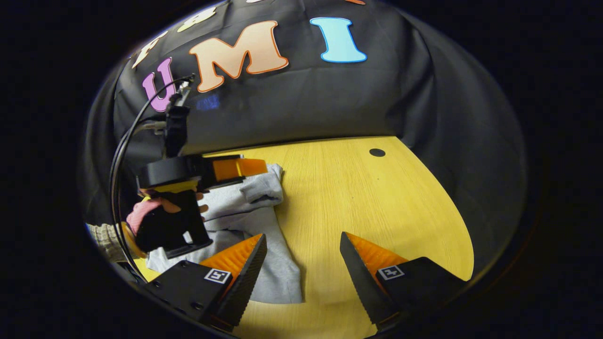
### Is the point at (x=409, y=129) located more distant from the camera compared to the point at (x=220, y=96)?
Yes.

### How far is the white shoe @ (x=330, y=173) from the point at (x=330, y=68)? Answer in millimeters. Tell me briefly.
This image doesn't seem to have a white shoe in it.

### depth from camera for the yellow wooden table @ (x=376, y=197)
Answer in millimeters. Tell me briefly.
Maybe 319mm.

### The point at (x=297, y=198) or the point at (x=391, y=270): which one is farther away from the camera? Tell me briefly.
That's the point at (x=297, y=198).

